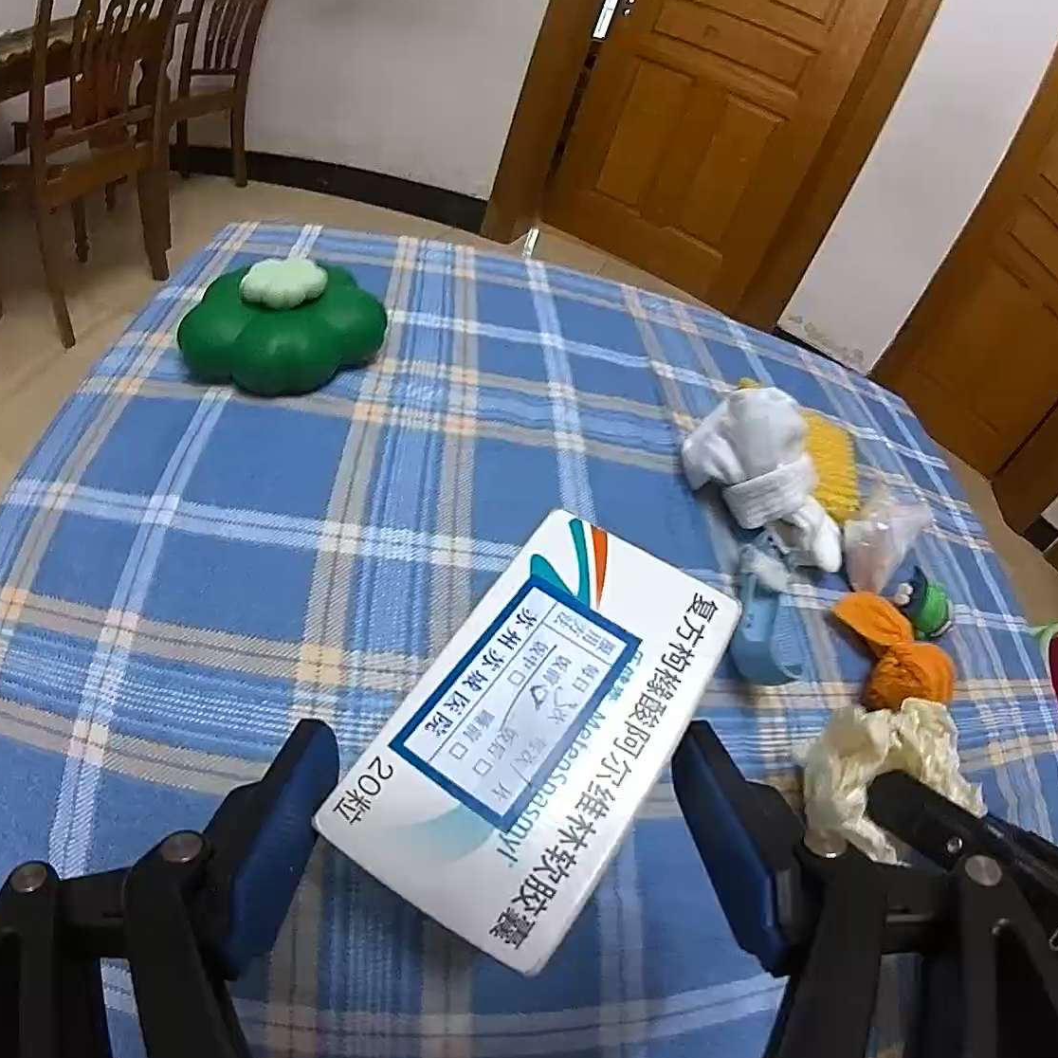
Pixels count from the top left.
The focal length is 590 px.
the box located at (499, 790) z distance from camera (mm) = 100
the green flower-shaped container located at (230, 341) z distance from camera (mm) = 207
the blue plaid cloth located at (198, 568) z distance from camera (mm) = 170
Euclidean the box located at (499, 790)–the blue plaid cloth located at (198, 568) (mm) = 128
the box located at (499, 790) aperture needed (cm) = 4.8
